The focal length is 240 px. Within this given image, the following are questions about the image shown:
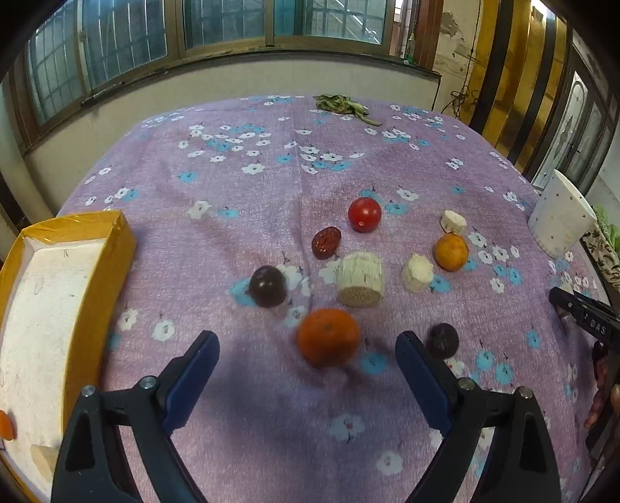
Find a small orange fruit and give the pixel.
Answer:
(6,425)

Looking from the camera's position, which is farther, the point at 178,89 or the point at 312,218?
the point at 178,89

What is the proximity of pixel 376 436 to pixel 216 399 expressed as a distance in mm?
99

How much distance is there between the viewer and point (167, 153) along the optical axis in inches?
11.61

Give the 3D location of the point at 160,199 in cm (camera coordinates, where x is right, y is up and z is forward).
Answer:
(-16.7, 7.7, 22.8)

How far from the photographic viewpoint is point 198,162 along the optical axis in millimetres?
273

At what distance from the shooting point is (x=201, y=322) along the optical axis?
0.495ft

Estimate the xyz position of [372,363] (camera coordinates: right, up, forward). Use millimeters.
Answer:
(42, -62, 139)

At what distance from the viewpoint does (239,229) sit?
0.199 metres

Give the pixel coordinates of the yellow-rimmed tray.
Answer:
(97, 248)

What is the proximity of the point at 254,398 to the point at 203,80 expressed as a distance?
1.259 meters

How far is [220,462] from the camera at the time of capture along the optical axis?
0.097 meters

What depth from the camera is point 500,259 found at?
0.196m

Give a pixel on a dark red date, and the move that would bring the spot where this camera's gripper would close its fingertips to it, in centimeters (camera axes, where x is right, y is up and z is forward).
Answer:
(326, 242), offset (1.6, 5.3, 4.7)

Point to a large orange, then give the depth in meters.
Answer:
(328,337), 0.124 meters

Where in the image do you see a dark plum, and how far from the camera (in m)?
(443,341), 0.132 m

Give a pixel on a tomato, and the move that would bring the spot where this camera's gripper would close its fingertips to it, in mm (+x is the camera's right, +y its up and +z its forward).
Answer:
[364,214], offset (48, 77, 56)

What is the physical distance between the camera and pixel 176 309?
15.5 cm

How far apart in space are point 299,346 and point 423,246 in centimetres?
14.4

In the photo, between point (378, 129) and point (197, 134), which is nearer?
point (197, 134)

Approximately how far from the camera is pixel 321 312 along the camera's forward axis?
134mm

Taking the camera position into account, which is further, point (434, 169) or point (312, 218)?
point (434, 169)

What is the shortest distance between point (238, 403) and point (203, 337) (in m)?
0.053
